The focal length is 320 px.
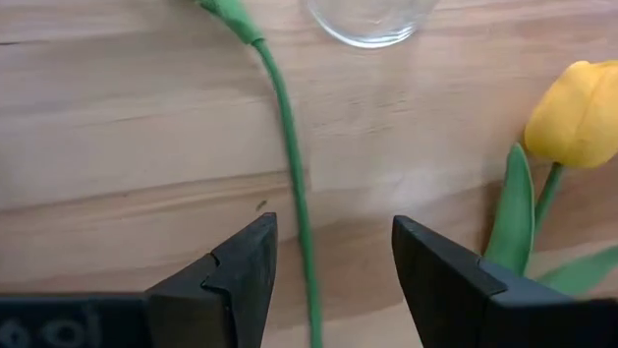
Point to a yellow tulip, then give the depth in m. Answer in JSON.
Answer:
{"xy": [576, 113], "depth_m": 0.126}

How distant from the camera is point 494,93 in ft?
0.507

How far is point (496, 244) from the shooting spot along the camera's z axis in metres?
0.146

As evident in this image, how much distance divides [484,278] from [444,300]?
12mm

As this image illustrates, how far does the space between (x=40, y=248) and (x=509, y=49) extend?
0.226 m

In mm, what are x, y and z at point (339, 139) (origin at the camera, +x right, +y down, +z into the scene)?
(14, -16, 143)

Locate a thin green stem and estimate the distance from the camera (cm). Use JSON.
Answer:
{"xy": [298, 183], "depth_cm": 13.9}

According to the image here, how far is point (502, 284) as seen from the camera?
0.204ft

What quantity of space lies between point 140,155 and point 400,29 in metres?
0.128

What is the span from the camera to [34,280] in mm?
124

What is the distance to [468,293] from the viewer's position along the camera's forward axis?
64mm

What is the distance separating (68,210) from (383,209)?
0.431 ft

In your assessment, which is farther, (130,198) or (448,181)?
(448,181)

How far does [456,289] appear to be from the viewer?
6.8 centimetres

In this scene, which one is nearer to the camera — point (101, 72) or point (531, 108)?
point (101, 72)

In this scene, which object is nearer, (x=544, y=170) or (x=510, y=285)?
(x=510, y=285)

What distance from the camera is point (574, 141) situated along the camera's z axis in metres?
0.127

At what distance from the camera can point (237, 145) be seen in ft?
0.448

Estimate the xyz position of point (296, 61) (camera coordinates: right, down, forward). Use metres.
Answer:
(-0.006, -0.050, 0.141)
